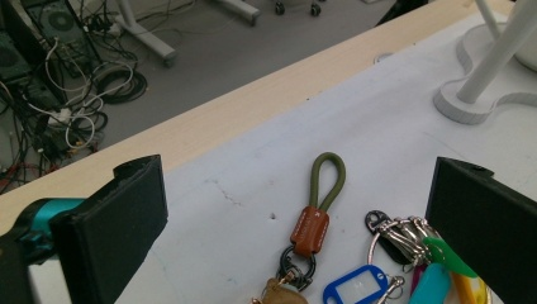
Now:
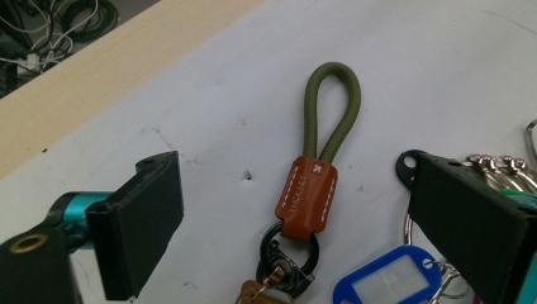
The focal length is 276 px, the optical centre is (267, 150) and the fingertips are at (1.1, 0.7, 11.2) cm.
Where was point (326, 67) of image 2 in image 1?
[325, 155]
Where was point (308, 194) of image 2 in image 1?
[311, 228]
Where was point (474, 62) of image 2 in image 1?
[415, 161]
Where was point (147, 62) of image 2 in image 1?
[206, 137]
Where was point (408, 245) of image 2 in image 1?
[370, 264]
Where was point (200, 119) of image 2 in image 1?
[244, 178]
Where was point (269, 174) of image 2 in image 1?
[286, 216]
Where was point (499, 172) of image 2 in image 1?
[425, 228]
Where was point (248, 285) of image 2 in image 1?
[271, 281]
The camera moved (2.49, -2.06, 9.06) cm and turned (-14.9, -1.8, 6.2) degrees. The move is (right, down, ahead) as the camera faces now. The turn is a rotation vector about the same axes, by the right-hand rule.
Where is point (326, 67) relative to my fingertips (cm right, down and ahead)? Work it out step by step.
Same point in image 1: (325, 155)
Lens distortion: small
With the camera's turn undone = (325, 155) rotated by (14.9, 1.8, -6.2) degrees = (332, 75)
Parallax in y = 75 - 67 = 8 px, too small to triangulate
Depth by eye ~ 15.9 cm
Right of the camera = (x - centre x) * depth / focal length = (326 - 267) * 15.9 / 276 = 3.4 cm
Down from the camera = (y - centre y) * depth / focal length = (67 - 150) * 15.9 / 276 = -4.8 cm
Offset = (right, down, depth) - fingertips = (3.4, -4.8, 15.9) - (1.1, 0.7, 11.2) = (2.3, -5.5, 4.7) cm
Between the fingers? no
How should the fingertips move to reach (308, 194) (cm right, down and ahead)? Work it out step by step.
Same point in image 1: (311, 228)
Lens distortion: small
With the camera's turn undone = (311, 228) rotated by (14.9, 1.8, -6.2) degrees = (322, 149)
Parallax in y = 149 - 194 = -45 px
Pixels from centre = 149 - 150 = -1 px
Depth = (focal length * move down - pixels from centre * move ahead) / parallax = (276 * (-2.06) - (-1) * 9.06) / (-45) = (-568.56 - (-9.06)) / (-45) = -559.5 / (-45) = 12.4 cm
Right of the camera = (x - centre x) * depth / focal length = (308 - 267) * 12.4 / 276 = 1.8 cm
Down from the camera = (y - centre y) * depth / focal length = (194 - 150) * 12.4 / 276 = 2.0 cm
Offset = (right, down, depth) - fingertips = (1.8, 2.0, 12.4) - (1.1, 0.7, 11.2) = (0.7, 1.3, 1.2) cm
Between the fingers? maybe
